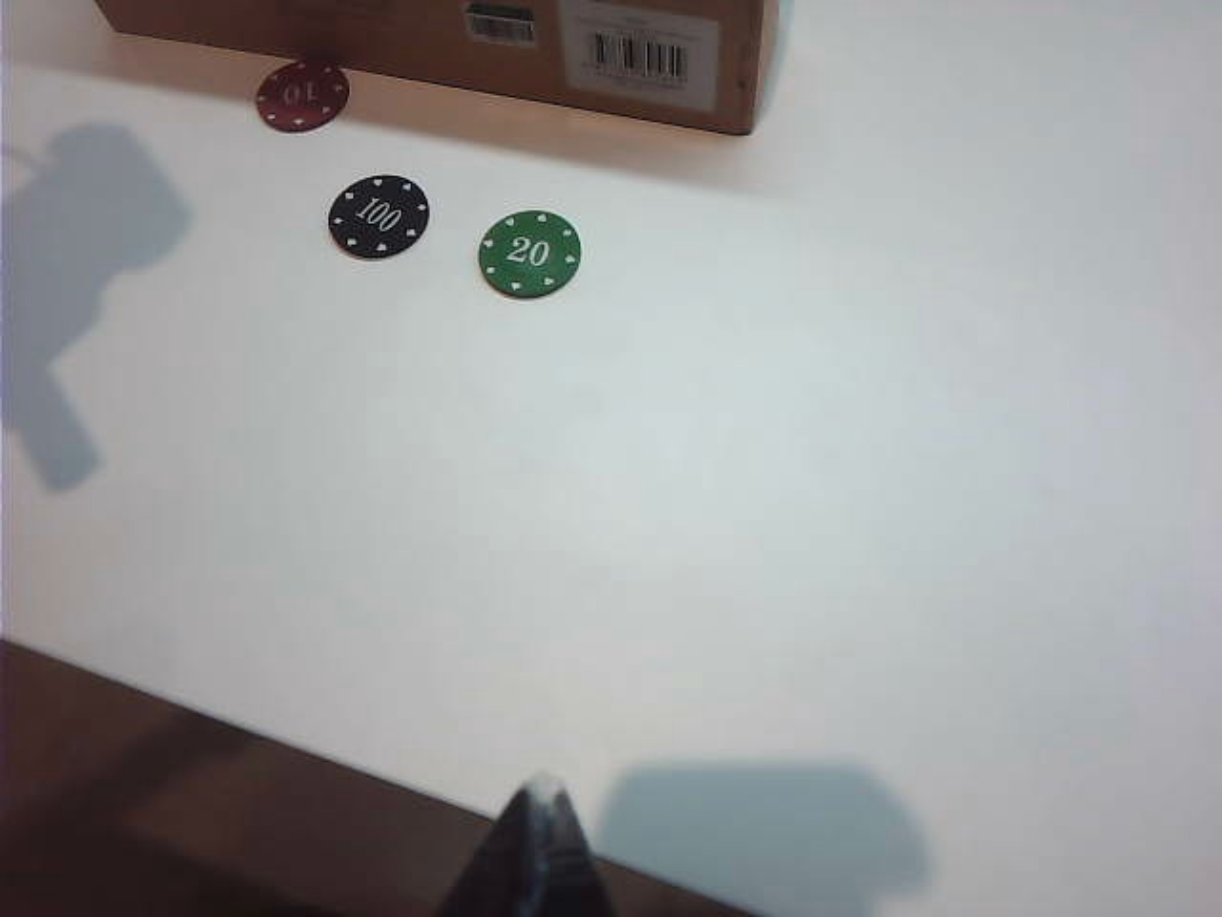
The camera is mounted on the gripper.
In this image, is the green chip narrower than 2.6 inches? (Y/N)
Y
What's the depth to the box (inches)?
roughly 12.7 inches
how far the green chip seen at (531,247) from the box seen at (676,62)
In inches, please.
roughly 3.4 inches
What depth does the camera see the green chip at (inches)?
roughly 12.8 inches
